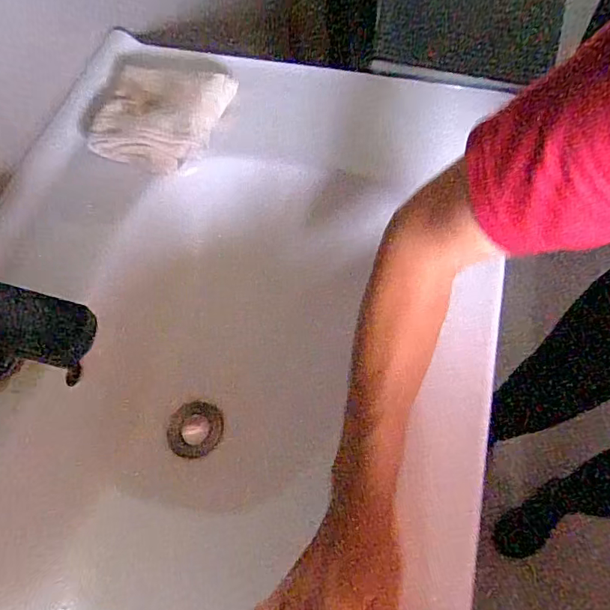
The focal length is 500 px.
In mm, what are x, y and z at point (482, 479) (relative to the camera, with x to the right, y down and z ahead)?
(129, 128, 362)

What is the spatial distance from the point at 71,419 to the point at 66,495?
0.071m

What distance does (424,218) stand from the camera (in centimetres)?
32.5

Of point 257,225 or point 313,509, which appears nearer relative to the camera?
point 313,509

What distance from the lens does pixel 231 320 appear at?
550 mm

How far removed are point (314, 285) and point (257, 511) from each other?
24.1 cm

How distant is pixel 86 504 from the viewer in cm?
46.7

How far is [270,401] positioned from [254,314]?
0.320ft

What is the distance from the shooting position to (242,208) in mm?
530

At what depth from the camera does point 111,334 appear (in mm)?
515

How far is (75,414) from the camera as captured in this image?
0.494m

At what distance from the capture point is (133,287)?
0.522 metres

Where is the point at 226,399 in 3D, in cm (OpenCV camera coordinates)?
(-8.6, 10.3, 54.4)

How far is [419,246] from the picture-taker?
1.079ft

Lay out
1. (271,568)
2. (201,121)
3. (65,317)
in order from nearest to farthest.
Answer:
(65,317) → (271,568) → (201,121)

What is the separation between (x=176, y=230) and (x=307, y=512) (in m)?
0.317

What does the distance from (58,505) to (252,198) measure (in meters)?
0.351

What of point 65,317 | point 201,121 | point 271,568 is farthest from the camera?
point 201,121

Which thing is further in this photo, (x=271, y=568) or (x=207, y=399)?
(x=207, y=399)

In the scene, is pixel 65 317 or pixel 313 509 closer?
pixel 65 317

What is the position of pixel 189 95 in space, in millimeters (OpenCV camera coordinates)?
(-120, -218, 516)

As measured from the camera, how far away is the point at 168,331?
1.760 feet
